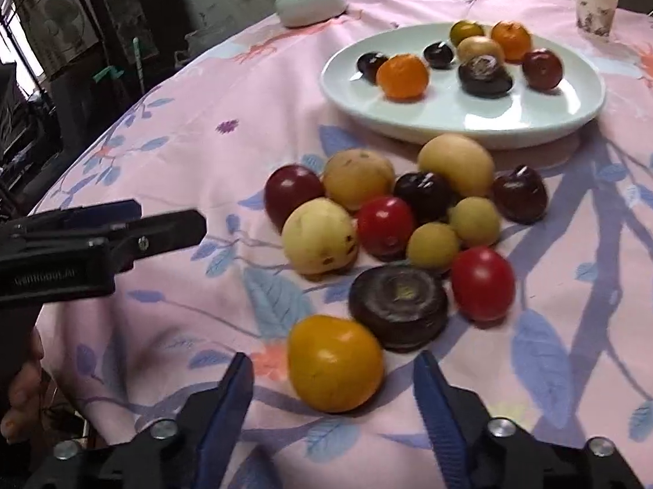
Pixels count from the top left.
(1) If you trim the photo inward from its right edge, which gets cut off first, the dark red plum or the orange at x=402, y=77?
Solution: the orange
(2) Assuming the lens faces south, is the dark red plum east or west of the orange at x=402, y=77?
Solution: east
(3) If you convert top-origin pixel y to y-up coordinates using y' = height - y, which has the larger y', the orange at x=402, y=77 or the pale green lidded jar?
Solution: the pale green lidded jar
